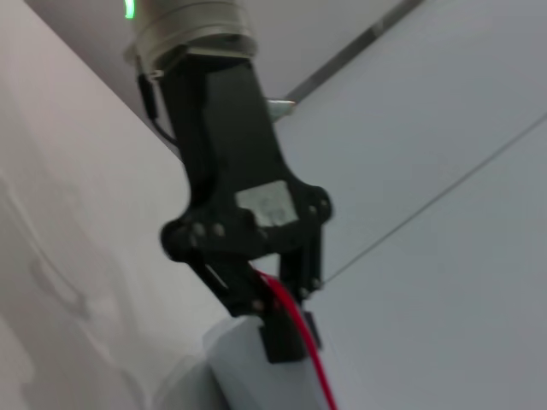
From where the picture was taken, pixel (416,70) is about 39.5 in away.
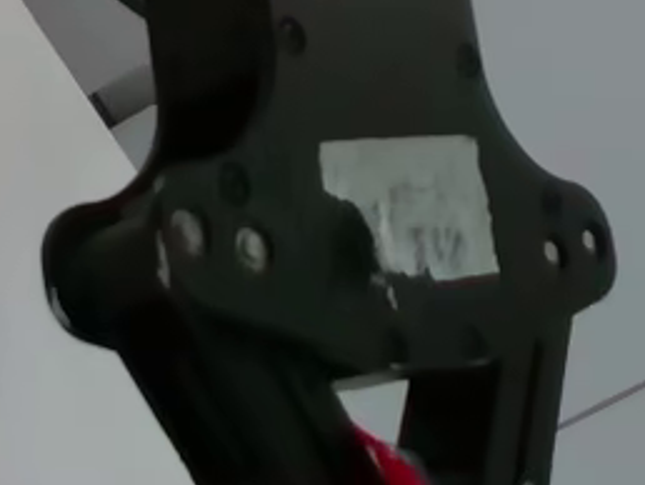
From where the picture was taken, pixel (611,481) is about 28.8 in away.
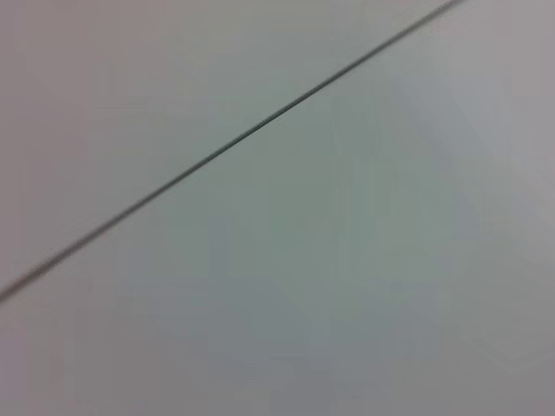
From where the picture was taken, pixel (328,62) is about 14.9 in away.
